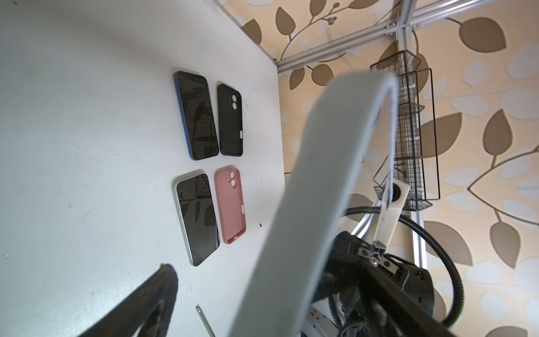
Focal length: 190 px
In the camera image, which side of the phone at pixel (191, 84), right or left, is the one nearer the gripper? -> right
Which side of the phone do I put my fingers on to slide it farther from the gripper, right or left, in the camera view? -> right
